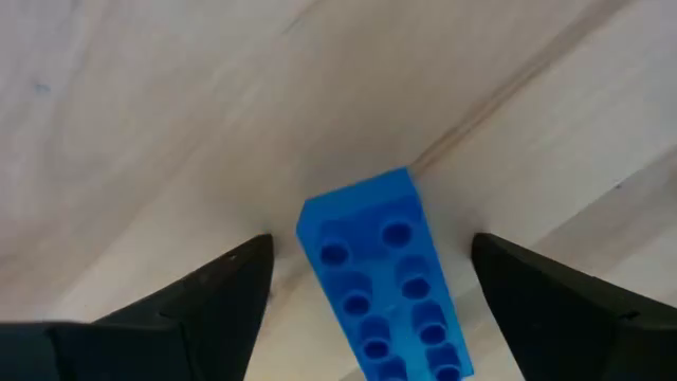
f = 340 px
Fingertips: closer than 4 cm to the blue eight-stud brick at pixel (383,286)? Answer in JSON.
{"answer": true}
